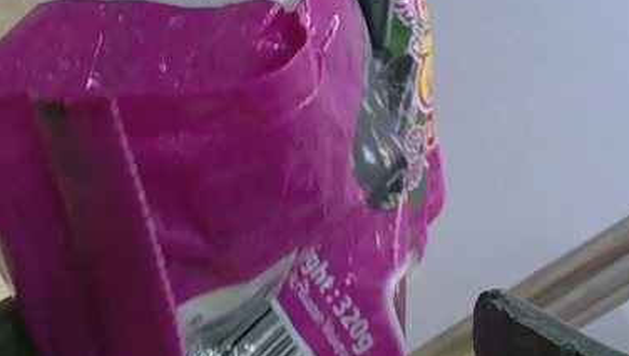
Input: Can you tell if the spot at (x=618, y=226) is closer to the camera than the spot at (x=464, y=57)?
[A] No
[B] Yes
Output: [B]
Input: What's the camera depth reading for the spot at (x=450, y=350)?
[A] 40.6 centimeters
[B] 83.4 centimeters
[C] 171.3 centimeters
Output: [A]
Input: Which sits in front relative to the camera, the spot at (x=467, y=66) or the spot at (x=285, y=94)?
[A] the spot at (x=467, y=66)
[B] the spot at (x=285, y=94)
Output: [B]
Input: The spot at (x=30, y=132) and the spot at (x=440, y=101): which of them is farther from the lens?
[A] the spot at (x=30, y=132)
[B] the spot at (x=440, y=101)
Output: [B]
